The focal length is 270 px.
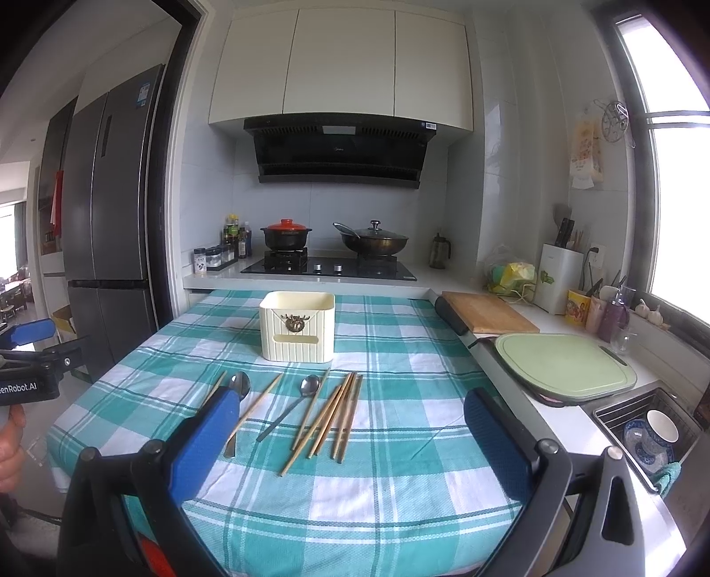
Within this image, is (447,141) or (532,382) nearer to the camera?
(532,382)

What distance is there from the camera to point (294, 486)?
11.36 inches

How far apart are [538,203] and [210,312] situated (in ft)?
4.22

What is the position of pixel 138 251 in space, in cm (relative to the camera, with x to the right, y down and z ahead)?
(-92.4, -24.2, 90.7)

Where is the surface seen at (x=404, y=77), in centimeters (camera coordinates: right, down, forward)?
(25.1, -105.8, 90.6)

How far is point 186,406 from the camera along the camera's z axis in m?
0.40

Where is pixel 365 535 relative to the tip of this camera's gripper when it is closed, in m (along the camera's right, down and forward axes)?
(0.016, 0.219, 0.095)

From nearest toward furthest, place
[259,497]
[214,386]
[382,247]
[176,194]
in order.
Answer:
[259,497] → [214,386] → [176,194] → [382,247]

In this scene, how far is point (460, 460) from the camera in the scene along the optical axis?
333 mm

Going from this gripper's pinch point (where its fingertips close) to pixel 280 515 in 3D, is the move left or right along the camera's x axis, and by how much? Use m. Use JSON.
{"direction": "left", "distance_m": 0.083}

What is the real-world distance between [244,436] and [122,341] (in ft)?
4.09

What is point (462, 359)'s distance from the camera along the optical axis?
624 mm

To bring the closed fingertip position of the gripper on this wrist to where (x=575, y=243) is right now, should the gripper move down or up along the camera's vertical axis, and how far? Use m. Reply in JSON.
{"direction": "up", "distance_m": 0.280}

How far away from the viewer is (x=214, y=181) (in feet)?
3.88

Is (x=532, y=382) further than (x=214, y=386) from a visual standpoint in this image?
No

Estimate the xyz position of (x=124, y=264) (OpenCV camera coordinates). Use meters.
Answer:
(-1.045, -0.197, 0.925)

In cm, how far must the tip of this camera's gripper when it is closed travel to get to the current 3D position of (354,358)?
49.7

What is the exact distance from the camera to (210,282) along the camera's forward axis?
1.02 metres

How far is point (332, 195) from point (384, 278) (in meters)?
0.65

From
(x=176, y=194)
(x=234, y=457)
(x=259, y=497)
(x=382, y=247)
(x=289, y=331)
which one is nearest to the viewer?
(x=259, y=497)

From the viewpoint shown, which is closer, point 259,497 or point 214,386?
point 259,497

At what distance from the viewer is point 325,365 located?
58.7cm

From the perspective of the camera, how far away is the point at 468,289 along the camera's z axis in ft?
3.43

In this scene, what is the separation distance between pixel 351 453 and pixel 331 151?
1.33 m

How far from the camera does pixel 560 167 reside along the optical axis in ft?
2.48

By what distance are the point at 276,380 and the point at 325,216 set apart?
46.69 inches

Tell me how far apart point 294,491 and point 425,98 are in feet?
4.64
